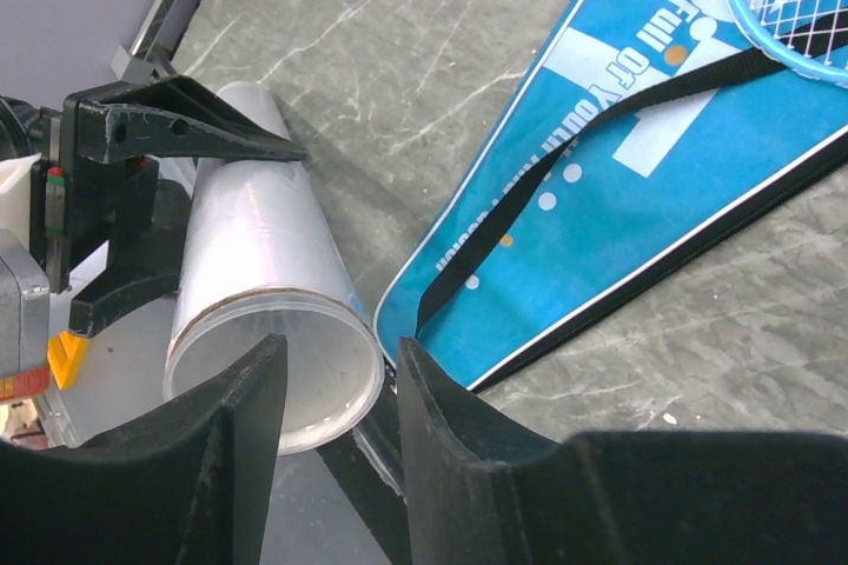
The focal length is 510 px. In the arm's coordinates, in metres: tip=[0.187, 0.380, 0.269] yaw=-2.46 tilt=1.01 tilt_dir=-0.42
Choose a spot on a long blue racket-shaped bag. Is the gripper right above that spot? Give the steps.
Long blue racket-shaped bag: pixel (674, 124)
Spot straight below the gripper: (364, 339)
Error right in the picture ≈ 0.066 m
Error up in the picture ≈ 0.110 m
Picture right, in the arm's axes = (cos(yaw), sin(yaw)) = (cos(-2.46), sin(-2.46)) = (-0.777, -0.630)
Picture up, in the arm's axes = (-sin(yaw), cos(yaw)) = (0.630, -0.777)
Move = error right × picture right + error up × picture up = 0.066 × (-0.777, -0.630) + 0.110 × (0.630, -0.777) = (0.018, -0.127) m
New position = tip + move = (0.187, 0.380) + (0.018, -0.127) = (0.205, 0.253) m
Length of the move = √(0.018² + (-0.127)²) = 0.128 m
Lined up (within 0.02 m)? 0.128 ≥ 0.02, so no
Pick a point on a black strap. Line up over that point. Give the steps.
Black strap: pixel (743, 67)
Spot straight below the gripper: (364, 339)
Error right in the picture ≈ 0.100 m
Error up in the picture ≈ 0.136 m
Picture right, in the arm's axes = (cos(yaw), sin(yaw)) = (cos(-2.46), sin(-2.46)) = (-0.777, -0.630)
Picture up, in the arm's axes = (-sin(yaw), cos(yaw)) = (0.630, -0.777)
Move = error right × picture right + error up × picture up = 0.100 × (-0.777, -0.630) + 0.136 × (0.630, -0.777) = (0.008, -0.169) m
New position = tip + move = (0.187, 0.380) + (0.008, -0.169) = (0.195, 0.211) m
Length of the move = √(0.008² + (-0.169)²) = 0.169 m
Lined up already (within 0.02 m)? 0.169 ≥ 0.02, so no
